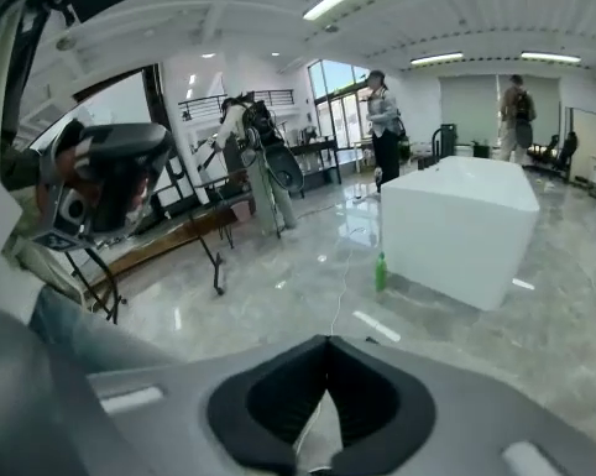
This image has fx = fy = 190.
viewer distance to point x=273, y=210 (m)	1.9
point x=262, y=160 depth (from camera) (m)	1.6
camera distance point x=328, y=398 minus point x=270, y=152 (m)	-1.0
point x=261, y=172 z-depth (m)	1.7
